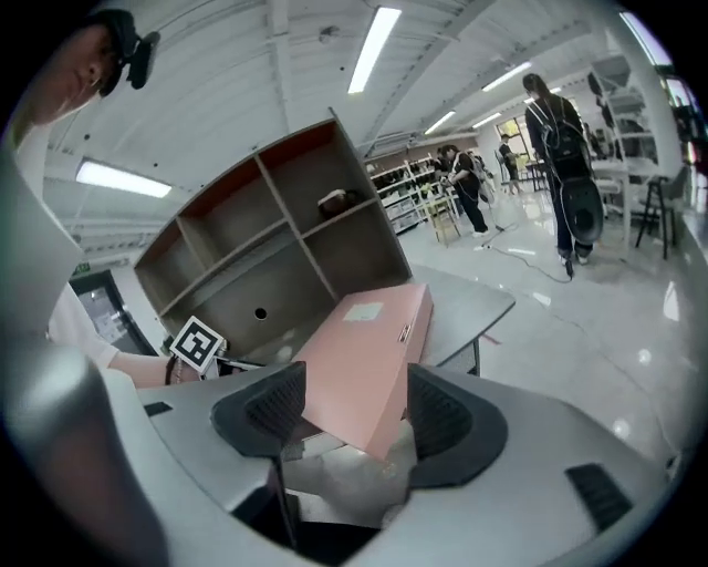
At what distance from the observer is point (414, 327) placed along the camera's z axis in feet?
0.854

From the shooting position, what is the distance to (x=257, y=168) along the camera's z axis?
0.430m

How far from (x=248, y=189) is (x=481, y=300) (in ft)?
2.501

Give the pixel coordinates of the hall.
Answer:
[559, 145]

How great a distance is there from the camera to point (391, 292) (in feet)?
1.266

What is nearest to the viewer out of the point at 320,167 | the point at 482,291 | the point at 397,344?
the point at 397,344

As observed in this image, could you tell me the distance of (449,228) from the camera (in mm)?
3262

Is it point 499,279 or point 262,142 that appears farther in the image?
point 262,142

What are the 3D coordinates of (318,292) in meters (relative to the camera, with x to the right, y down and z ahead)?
(-0.145, 0.048, 0.623)

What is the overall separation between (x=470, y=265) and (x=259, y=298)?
7.455 ft

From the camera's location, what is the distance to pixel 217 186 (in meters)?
0.380

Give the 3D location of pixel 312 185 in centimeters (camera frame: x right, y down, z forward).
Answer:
(-15.2, -33.1, 52.6)

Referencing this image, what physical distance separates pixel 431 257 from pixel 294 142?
8.638ft

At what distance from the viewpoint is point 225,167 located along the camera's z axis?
2.059m

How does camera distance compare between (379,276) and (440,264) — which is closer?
(379,276)

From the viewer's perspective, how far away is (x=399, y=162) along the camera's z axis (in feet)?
14.737

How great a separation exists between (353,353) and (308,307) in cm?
40.7

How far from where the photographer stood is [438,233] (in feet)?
10.852
